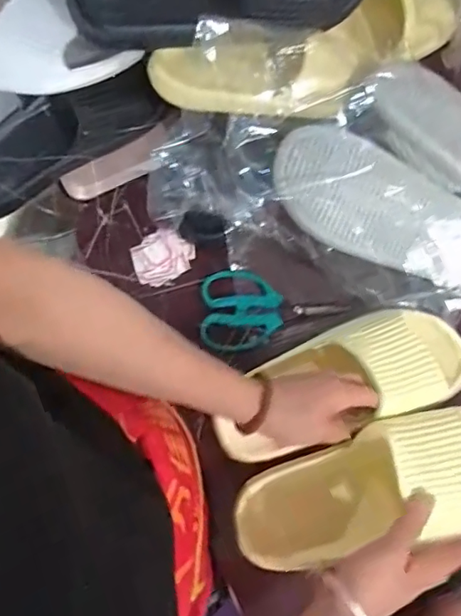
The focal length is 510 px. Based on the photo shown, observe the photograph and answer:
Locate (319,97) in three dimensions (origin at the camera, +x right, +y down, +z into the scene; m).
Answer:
(0.087, -0.208, 0.490)

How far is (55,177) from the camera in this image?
0.563 m

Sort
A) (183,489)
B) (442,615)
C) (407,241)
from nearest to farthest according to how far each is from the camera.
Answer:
(183,489) < (442,615) < (407,241)

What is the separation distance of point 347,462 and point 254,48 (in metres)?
0.390

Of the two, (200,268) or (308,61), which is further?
(200,268)

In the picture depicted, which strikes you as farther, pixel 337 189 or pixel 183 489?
pixel 337 189

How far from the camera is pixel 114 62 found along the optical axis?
1.559ft

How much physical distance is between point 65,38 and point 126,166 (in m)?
0.142

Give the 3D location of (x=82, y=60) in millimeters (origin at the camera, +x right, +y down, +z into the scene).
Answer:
(-141, -234, 478)

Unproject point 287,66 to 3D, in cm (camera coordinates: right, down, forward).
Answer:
(5.3, -22.5, 46.4)

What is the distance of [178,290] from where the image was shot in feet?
1.819

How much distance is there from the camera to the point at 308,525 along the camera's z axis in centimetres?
46.1

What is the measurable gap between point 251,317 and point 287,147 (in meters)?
0.178

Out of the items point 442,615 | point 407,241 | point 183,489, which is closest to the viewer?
point 183,489

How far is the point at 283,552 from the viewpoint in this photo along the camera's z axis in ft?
1.491

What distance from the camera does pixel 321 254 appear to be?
1.749ft

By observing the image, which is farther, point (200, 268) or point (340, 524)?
point (200, 268)

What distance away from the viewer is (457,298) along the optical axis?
1.758 ft

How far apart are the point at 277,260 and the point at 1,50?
34.7cm

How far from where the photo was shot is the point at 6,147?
22.00 inches

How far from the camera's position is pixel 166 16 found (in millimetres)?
463

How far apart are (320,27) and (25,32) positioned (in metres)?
0.284

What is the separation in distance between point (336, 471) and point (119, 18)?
460 millimetres
